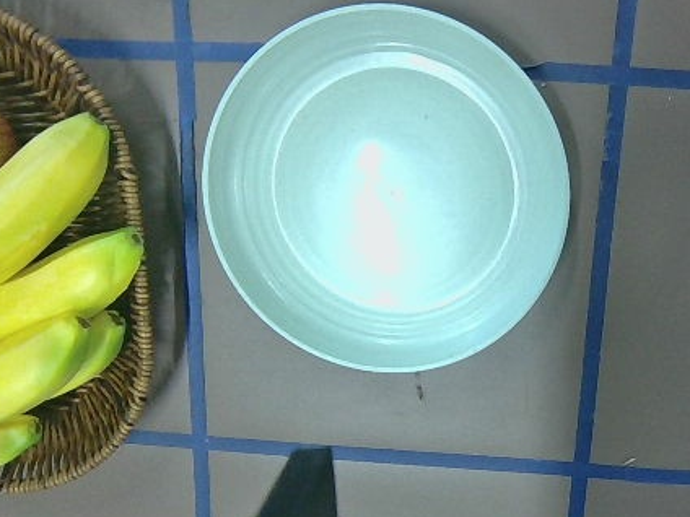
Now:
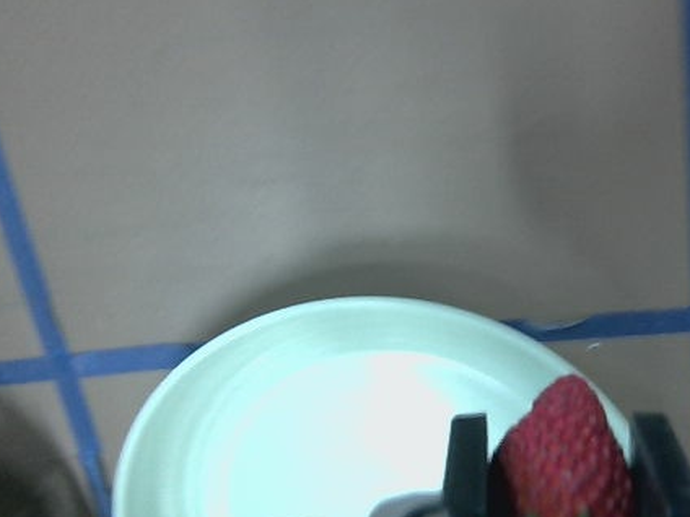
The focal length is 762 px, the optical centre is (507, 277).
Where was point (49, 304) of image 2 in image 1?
[186, 4]
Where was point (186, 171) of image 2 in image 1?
out of view
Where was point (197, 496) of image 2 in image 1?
[261, 151]
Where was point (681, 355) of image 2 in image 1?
[597, 100]
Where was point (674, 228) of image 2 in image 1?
[603, 8]
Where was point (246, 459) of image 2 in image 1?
[299, 129]
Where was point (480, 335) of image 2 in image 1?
[470, 48]
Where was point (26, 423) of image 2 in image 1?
[149, 90]
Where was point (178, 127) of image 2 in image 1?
out of view
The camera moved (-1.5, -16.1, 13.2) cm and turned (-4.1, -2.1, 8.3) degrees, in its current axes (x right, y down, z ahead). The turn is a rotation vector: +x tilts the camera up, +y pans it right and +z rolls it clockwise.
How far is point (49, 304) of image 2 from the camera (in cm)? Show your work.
Same point in image 1: (186, 4)
Lens distortion: small
Corrected for the turn = (186, 4) rotated by (4.1, 2.1, -8.3) degrees = (170, -6)
Parallax in y = -6 − 304 = -310 px
Pixels from centre = -6 − 277 = -283 px
Depth = (focal length × move down − pixels from centre × move ahead) ÷ parallax = (762 × (-16.1) − (-283) × 13.2) ÷ (-310) = (-12268.2 − (-3735.6)) ÷ (-310) = -8532.6 ÷ (-310) = 27.5 cm
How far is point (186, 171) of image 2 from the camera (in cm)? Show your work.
Same point in image 1: out of view, so can't triangulate
Depth by eye ≈ 25.7 cm
